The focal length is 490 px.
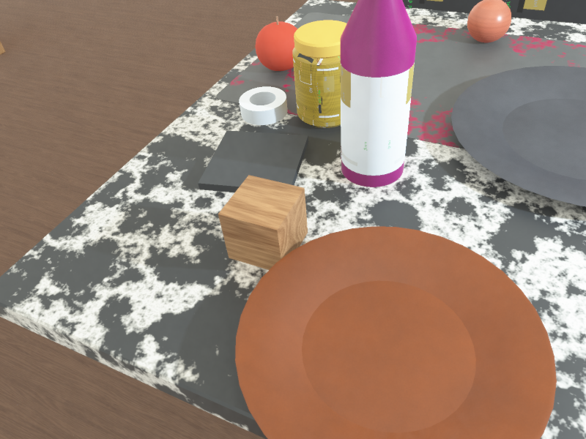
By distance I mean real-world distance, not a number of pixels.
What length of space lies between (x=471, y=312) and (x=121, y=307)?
0.901 feet

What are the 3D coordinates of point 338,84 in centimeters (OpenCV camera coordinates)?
(4.9, -14.4, 52.3)

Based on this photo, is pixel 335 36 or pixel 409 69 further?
pixel 335 36

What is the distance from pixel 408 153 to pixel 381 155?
7.4cm

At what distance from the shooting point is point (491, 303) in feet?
1.182

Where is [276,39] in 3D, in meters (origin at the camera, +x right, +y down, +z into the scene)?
(-0.021, -0.231, 0.628)

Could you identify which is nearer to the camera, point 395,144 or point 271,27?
point 395,144

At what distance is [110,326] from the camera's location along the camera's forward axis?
38.7 centimetres

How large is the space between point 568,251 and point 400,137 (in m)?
0.172

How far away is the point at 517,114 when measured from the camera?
0.549 meters

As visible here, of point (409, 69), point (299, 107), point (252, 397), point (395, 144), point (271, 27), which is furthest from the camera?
point (271, 27)

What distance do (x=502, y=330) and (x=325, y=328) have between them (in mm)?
125

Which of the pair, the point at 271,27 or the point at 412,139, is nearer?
the point at 412,139

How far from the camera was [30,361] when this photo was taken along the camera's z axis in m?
1.164

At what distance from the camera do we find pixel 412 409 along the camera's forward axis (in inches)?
12.47

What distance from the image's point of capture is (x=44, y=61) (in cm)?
239.1

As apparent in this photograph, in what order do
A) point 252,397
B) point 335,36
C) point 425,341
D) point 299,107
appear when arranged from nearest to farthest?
point 252,397
point 425,341
point 335,36
point 299,107

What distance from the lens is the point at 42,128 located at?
193.4 centimetres

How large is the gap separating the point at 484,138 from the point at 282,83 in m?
0.273

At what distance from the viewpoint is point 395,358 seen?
344 mm

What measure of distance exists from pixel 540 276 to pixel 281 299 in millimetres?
207

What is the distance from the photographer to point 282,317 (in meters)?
0.367

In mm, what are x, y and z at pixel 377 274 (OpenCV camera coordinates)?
(69, 45, 397)
